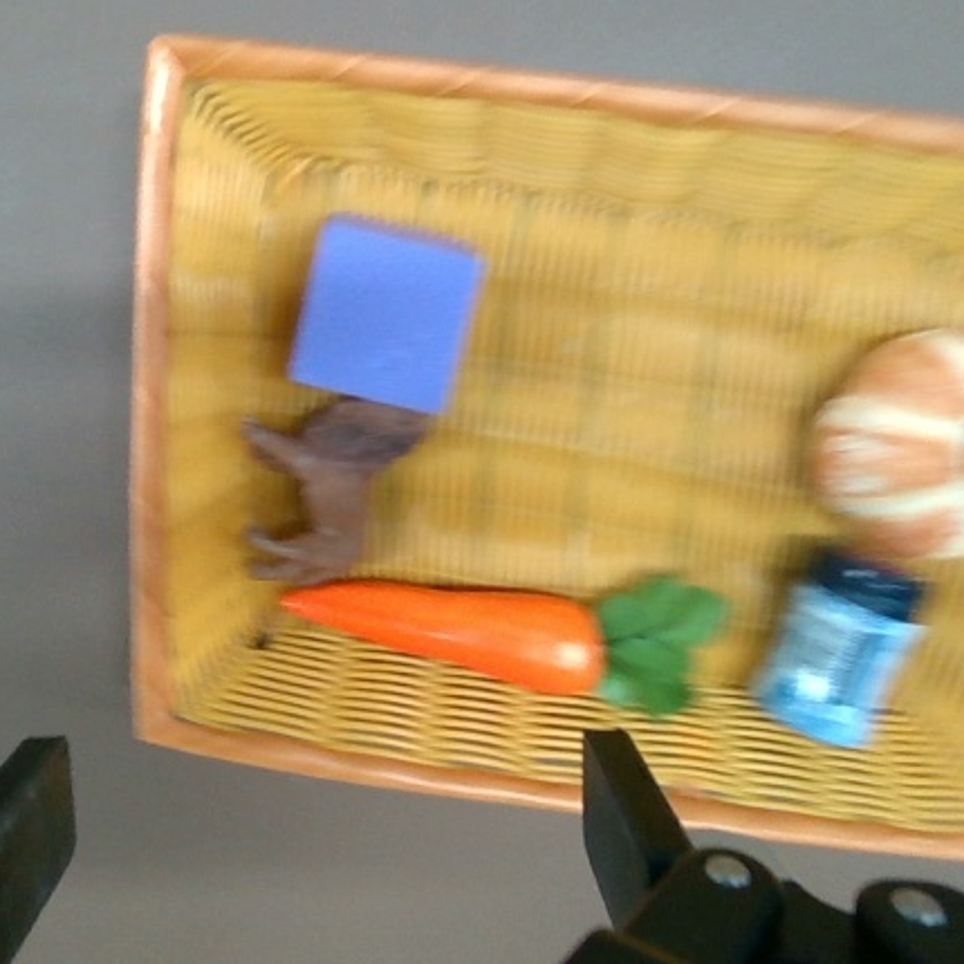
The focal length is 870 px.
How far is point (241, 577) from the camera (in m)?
0.399
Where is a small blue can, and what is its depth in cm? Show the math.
Pixel: (823, 682)
Edges: (800, 729), (879, 568)
Span in the image = sqrt((879 - 800)**2 + (729 - 568)**2) = 179 px
Physical span ~ 7.6 cm
Distance = focal length * physical span / span in the image = 870 * 7.6 / 179 = 36.9 cm
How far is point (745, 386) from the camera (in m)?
0.381
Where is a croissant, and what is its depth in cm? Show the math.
Pixel: (900, 438)
Edges: (900, 558), (944, 329)
Span in the image = sqrt((944 - 900)**2 + (558 - 329)**2) = 233 px
Physical span ~ 9.5 cm
Distance = focal length * physical span / span in the image = 870 * 9.5 / 233 = 35.5 cm
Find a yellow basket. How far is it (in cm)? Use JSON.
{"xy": [700, 252], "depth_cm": 36.9}
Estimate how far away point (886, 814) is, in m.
0.367
